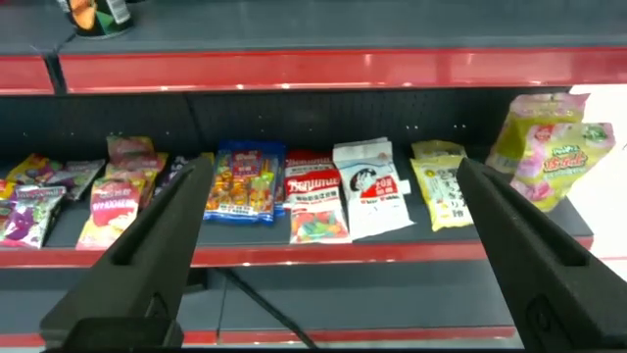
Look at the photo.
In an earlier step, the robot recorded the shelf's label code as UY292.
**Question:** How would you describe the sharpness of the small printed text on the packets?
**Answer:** The small printed text is blurry and difficult to read.

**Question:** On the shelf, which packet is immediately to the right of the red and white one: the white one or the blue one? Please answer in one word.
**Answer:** White

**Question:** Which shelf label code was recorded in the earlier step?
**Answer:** The recorded shelf label code was UY292.

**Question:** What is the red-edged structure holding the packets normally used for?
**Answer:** It is normally used for storing and displaying goods.

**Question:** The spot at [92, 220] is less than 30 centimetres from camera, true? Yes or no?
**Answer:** no

